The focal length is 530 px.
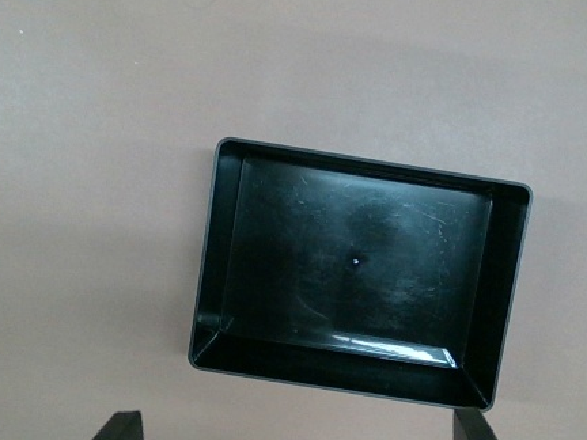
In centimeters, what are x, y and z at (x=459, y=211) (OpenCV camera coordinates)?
(19.8, -1.1, 61.2)

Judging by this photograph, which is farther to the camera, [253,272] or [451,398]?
[253,272]

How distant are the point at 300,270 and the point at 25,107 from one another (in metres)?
0.38

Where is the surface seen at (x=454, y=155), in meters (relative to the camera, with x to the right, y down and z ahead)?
(0.191, -0.076, 0.611)

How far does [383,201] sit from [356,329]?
15.8cm

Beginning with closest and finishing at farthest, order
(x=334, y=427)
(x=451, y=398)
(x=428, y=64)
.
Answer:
(x=451, y=398) < (x=428, y=64) < (x=334, y=427)

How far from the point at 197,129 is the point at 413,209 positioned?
273 mm

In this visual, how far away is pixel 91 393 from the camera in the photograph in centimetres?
66.5

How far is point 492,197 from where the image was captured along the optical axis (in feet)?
1.97

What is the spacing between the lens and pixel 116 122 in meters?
0.64

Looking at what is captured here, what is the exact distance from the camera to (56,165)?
648 millimetres

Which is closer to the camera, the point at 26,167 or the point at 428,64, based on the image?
the point at 428,64

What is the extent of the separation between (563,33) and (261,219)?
415 millimetres

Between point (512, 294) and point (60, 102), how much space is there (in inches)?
21.95

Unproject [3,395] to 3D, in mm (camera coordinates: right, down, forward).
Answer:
(-359, 219, 674)

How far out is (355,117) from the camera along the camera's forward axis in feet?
2.02

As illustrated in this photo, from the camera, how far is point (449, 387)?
0.57m

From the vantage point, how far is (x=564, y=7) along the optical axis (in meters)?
0.59

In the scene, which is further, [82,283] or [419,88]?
[82,283]

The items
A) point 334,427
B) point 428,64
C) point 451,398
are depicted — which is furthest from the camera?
point 334,427

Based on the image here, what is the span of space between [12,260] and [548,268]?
648 millimetres

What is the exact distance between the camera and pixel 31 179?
25.66 inches

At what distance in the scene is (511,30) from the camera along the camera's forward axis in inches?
23.39
